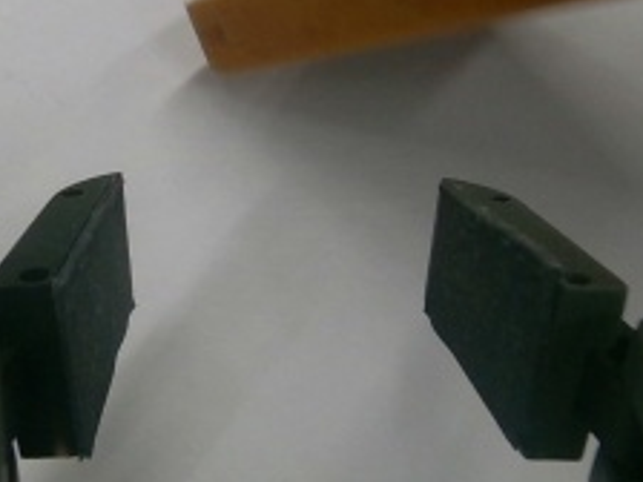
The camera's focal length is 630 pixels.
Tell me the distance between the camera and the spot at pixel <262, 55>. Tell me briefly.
Somewhere near 6.3 in.
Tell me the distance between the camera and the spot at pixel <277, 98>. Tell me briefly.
Somewhere near 7.1 in.
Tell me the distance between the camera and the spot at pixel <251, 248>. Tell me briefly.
Somewhere near 6.0 in.
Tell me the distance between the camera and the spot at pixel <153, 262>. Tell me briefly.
Somewhere near 5.6 in.
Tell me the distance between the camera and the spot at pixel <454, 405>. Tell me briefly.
Somewhere near 5.7 in.
